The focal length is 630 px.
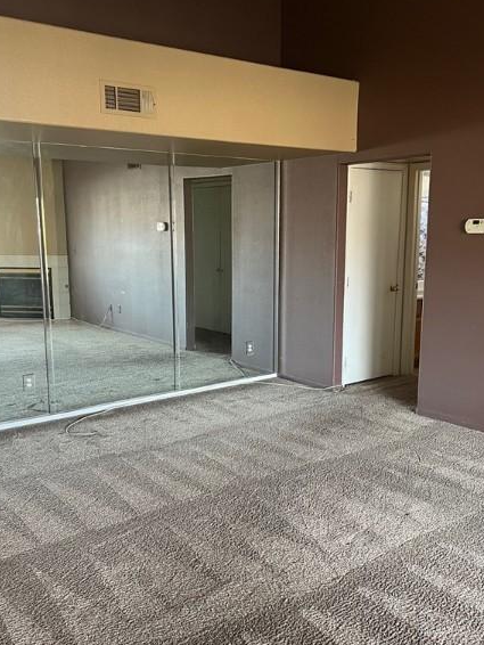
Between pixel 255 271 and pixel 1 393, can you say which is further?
pixel 255 271

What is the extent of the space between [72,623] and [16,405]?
3196 mm

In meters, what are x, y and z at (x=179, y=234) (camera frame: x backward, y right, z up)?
(-7.19, -0.71, 0.99)

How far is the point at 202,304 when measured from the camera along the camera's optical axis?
746 cm

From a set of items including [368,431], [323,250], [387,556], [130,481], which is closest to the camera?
[387,556]

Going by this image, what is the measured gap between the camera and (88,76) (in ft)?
14.6

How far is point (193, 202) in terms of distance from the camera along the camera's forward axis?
7206mm

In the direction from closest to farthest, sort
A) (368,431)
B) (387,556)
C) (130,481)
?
1. (387,556)
2. (130,481)
3. (368,431)

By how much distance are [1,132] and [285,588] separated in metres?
3.72

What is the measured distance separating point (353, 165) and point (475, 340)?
2.07 meters

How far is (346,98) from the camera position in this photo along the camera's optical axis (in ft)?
19.2

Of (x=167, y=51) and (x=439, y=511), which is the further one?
(x=167, y=51)

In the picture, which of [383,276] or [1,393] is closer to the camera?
[1,393]

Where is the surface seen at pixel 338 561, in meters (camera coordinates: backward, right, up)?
(-3.17, 0.49, -1.22)

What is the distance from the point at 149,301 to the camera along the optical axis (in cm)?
686

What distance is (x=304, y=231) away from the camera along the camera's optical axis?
6.50 meters

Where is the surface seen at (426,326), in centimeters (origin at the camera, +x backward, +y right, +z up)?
(-546, 159, -4)

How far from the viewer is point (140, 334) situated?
6.80 metres

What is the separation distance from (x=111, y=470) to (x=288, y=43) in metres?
4.47

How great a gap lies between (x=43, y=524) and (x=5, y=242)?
2802 millimetres

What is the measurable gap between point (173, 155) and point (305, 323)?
7.01 feet

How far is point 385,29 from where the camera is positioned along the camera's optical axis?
18.3 feet

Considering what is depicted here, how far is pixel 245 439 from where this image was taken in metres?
4.99
